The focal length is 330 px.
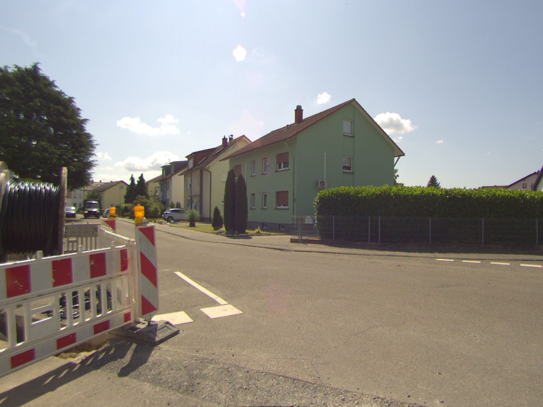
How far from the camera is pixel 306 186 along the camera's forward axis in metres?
23.7

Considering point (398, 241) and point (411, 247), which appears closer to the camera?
point (411, 247)

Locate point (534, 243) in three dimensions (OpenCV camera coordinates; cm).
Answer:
(1086, 160, 1370)

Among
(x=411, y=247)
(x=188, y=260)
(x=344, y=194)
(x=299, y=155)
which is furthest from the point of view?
(x=299, y=155)

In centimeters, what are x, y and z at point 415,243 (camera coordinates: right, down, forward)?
(605, 162, 1396)

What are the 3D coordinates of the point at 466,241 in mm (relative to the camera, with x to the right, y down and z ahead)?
(8102, 1538, 13825)

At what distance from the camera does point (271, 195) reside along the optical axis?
84.9 ft

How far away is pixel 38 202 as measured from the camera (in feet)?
24.8

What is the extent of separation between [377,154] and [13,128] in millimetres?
40031

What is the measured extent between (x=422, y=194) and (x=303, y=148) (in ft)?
35.4

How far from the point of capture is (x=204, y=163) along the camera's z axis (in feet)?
127

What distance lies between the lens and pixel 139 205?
148 ft

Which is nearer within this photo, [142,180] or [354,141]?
[354,141]

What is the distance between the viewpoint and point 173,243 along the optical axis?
13165 mm

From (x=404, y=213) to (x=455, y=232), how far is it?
232 centimetres

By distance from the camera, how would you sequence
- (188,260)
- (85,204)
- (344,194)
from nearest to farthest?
(188,260), (344,194), (85,204)

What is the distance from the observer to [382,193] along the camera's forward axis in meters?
14.3

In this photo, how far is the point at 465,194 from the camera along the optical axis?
559 inches

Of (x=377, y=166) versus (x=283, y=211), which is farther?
(x=377, y=166)

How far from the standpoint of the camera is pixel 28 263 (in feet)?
30.2

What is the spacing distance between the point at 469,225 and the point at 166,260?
1239 centimetres

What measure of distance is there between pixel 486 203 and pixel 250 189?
18488mm

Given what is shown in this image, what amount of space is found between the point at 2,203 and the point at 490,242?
16280 millimetres
